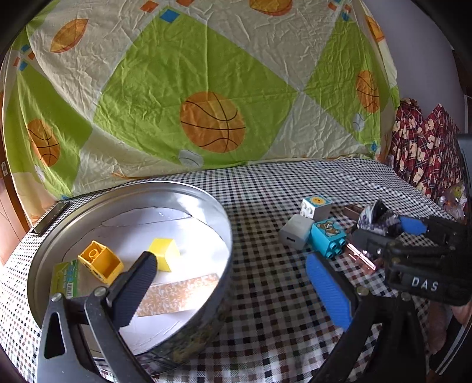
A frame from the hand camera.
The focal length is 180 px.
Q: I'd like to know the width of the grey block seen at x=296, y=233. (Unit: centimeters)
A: I'd say 3.7 cm.
